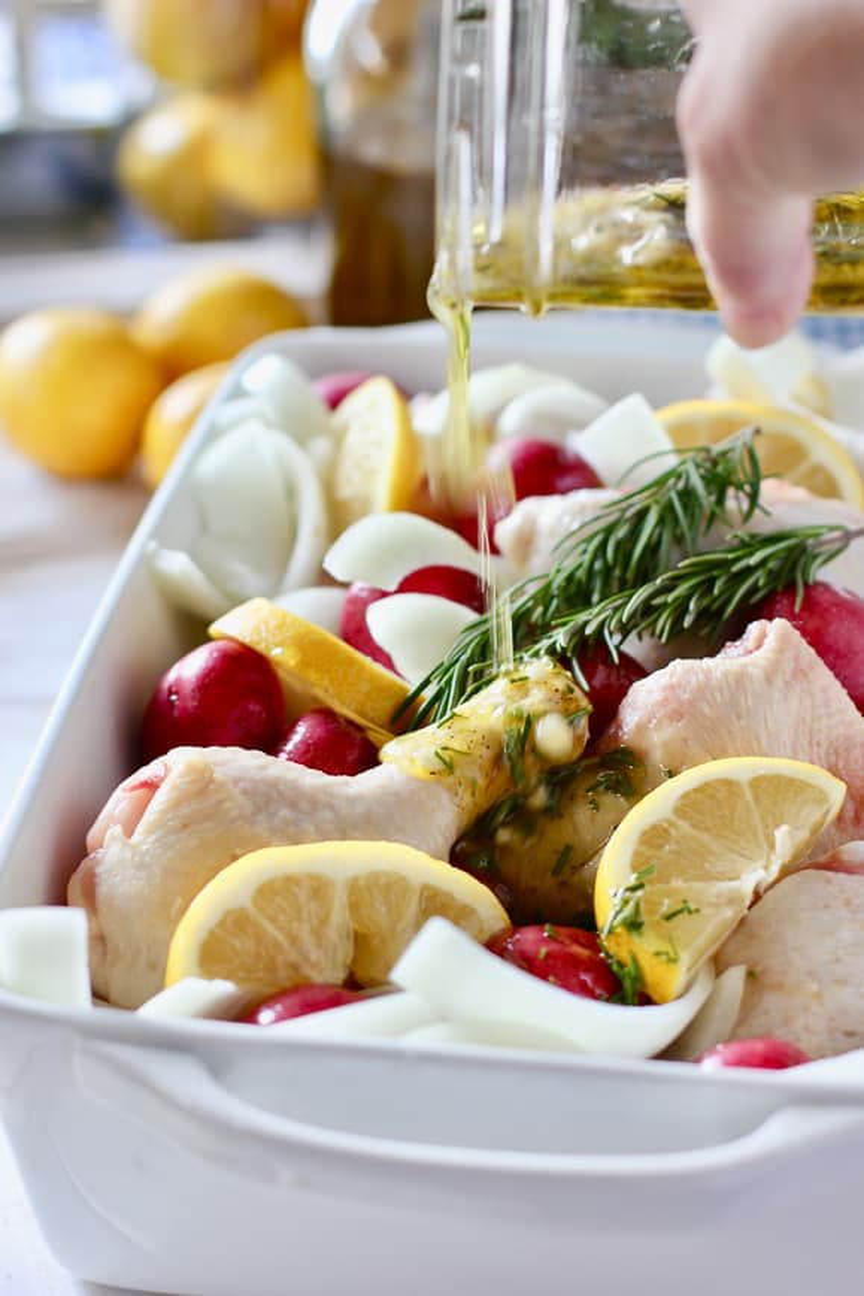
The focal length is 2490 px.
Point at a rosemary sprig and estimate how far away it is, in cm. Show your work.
Pixel: (606, 562)
Edges: (400, 711), (755, 454)
Size in pixels = √((755 - 400)² + (711 - 454)²) = 438 px
Actual size ≈ 11.1 cm
Distance from the camera = focal length · actual size / size in pixels = 2490 · 11.1 / 438 = 63.1 cm
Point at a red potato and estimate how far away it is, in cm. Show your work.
Pixel: (530, 478)
Edges: (454, 523), (575, 451)
Size in pixels = √((575 - 454)² + (523 - 451)²) = 141 px
Actual size ≈ 3.9 cm
Distance from the camera = focal length · actual size / size in pixels = 2490 · 3.9 / 141 = 68.9 cm
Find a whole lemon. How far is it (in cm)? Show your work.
Pixel: (212, 317)
Edges: (133, 335), (293, 297)
Size in pixels = √((293 - 133)² + (335 - 297)²) = 164 px
Actual size ≈ 6.0 cm
Distance from the camera = focal length · actual size / size in pixels = 2490 · 6.0 / 164 = 91.1 cm
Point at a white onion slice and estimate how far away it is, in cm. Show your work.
Pixel: (534, 999)
Edges: (397, 963), (681, 1032)
Size in pixels = √((681 - 397)² + (1032 - 963)²) = 292 px
Actual size ≈ 5.7 cm
Distance from the camera = focal length · actual size / size in pixels = 2490 · 5.7 / 292 = 48.6 cm
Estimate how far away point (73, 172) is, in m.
1.15
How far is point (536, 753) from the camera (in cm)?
55.6
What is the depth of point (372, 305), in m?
0.93
